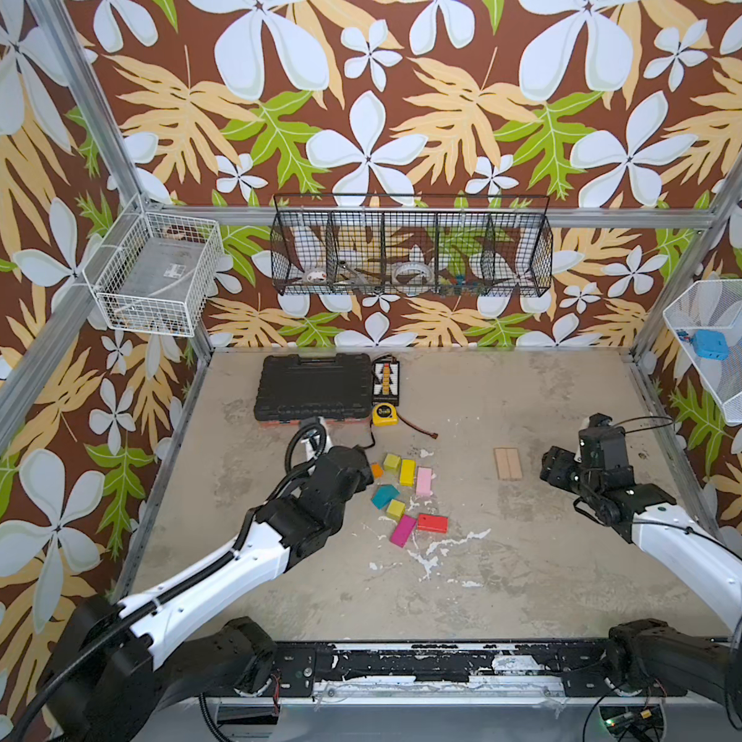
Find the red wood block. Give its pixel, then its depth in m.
(434, 524), 0.920 m
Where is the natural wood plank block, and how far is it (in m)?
(508, 465), 0.990 m
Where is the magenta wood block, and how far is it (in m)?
(400, 534), 0.904 m
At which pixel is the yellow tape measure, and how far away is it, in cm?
(384, 413), 107.0 cm
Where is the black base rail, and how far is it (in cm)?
(375, 669), 76.6 cm
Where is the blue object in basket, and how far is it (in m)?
(712, 345), 0.874 m
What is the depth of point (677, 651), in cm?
56.6
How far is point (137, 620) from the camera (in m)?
0.427
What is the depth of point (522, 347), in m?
1.254
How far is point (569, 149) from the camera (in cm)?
86.2
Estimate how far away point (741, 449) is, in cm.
89.3
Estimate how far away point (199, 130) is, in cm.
83.3
